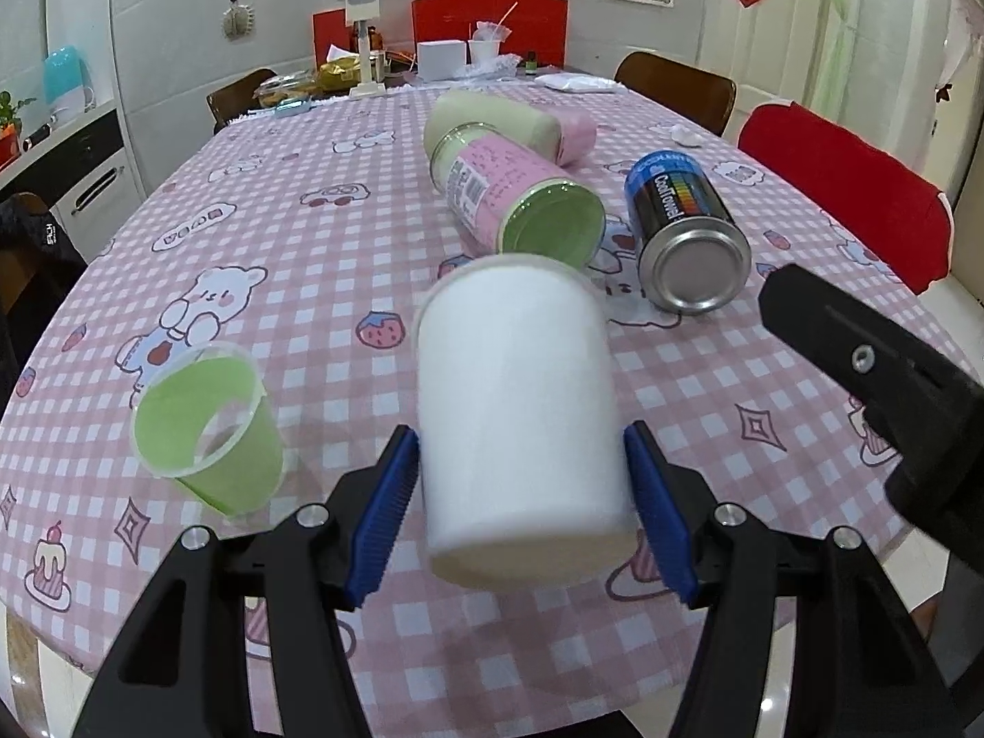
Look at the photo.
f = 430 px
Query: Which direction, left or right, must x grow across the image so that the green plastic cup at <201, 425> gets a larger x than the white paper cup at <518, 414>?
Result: left
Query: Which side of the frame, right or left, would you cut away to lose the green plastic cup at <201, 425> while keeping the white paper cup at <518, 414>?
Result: left
